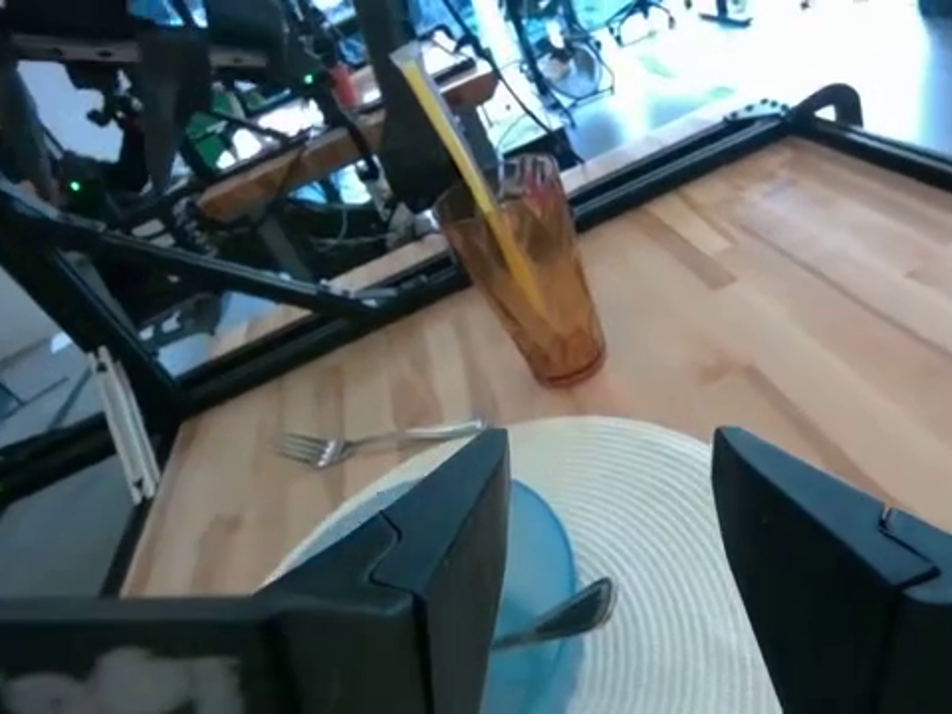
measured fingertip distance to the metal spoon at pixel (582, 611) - 17.5 cm.
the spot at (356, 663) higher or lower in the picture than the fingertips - Lower.
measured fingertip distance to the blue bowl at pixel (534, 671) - 26.0 cm.
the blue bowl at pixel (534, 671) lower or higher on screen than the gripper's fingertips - Lower.
